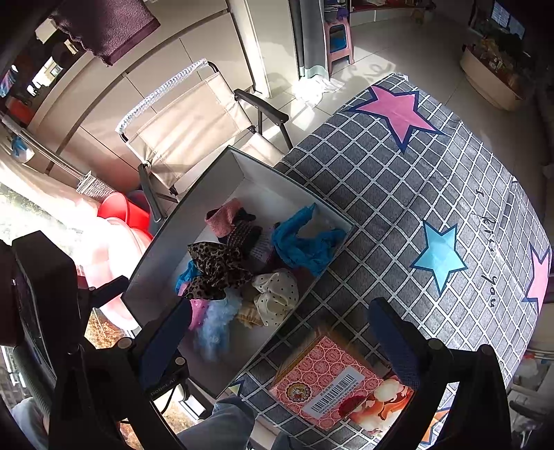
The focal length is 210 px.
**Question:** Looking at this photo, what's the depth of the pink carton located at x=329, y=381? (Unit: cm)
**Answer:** 15.2 centimeters

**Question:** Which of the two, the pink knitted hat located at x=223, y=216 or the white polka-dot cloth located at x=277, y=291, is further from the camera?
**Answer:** The pink knitted hat

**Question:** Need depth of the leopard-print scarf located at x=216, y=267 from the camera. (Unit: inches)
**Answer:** 9.8 inches

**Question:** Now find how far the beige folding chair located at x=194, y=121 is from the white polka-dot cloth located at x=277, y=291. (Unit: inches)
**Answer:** 26.1 inches

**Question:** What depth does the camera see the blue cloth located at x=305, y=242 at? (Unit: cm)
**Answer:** 24.3 centimeters

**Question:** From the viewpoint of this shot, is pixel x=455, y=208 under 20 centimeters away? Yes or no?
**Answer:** No

